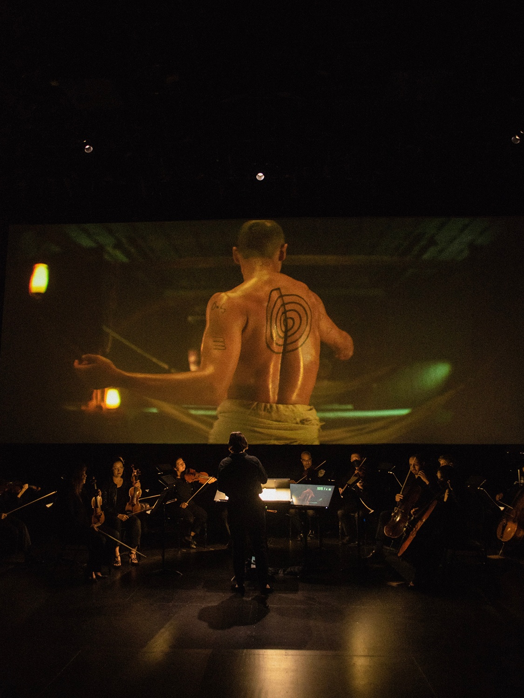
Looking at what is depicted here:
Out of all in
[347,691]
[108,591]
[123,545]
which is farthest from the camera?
[123,545]

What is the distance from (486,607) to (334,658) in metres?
1.72

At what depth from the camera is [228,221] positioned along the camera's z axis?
798 centimetres

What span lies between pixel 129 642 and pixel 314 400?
169 inches

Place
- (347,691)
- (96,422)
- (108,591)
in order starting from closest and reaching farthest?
(347,691), (108,591), (96,422)

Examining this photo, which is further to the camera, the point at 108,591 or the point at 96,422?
the point at 96,422

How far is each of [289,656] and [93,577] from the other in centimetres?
251

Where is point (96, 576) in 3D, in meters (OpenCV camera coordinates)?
(-1.61, 2.22, 5.53)

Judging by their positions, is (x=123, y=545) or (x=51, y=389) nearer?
(x=123, y=545)

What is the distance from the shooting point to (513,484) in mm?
7219

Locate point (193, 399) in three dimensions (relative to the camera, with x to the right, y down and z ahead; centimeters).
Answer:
(-94, 69, 770)

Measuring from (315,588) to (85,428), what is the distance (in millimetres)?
3969

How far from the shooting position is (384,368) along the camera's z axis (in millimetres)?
7648

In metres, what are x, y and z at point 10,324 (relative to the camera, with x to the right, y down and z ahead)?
(-3.52, -0.35, 7.94)

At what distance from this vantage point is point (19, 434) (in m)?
7.73

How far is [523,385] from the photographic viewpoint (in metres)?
7.47

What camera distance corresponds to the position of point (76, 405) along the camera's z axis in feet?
25.4

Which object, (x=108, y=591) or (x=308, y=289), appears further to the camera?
(x=308, y=289)

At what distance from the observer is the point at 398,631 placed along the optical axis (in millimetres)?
4125

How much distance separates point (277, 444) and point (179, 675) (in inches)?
173

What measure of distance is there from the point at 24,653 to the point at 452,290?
637 cm

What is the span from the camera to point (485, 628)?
165 inches

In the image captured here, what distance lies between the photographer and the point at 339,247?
788 cm
